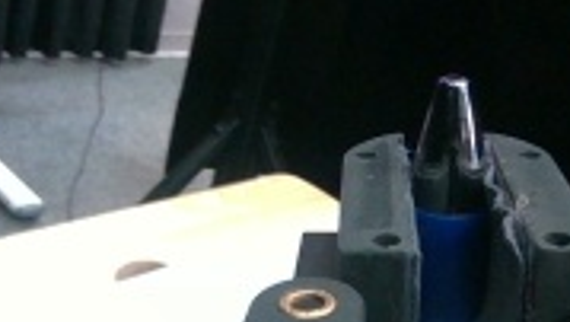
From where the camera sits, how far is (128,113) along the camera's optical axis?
2.248m

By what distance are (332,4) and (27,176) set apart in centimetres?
85.4

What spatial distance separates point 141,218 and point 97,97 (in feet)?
5.928

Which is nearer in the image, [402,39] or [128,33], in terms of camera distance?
[402,39]

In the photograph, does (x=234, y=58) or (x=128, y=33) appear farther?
(x=128, y=33)

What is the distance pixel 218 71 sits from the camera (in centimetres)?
159.2

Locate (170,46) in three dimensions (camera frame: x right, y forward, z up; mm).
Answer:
(-444, 2840, 455)

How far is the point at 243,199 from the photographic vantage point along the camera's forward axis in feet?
2.122

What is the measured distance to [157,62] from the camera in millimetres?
2739

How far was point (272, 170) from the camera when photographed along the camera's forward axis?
1.618m

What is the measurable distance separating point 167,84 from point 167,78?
7.3 centimetres

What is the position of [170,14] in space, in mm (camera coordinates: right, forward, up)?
(-431, 2760, 565)

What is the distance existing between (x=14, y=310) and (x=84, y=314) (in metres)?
0.049

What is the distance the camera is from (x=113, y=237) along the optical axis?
21.14 inches

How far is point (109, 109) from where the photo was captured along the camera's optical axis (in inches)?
88.43

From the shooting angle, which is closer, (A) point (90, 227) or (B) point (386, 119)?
(A) point (90, 227)

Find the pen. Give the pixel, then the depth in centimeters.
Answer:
[444,266], 9.1 centimeters

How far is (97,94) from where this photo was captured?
7.593 ft
